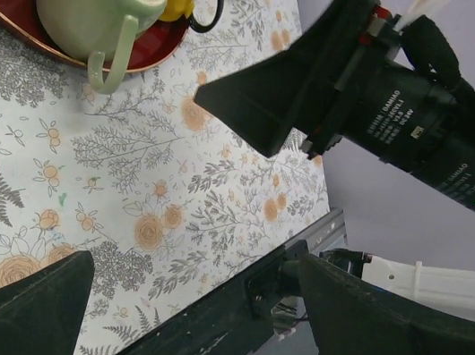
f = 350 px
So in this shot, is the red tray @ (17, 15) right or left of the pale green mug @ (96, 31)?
left

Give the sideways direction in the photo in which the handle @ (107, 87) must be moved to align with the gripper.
right

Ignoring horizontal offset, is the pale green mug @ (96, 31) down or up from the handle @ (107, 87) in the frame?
up

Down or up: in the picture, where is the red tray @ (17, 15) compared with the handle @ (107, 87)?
up

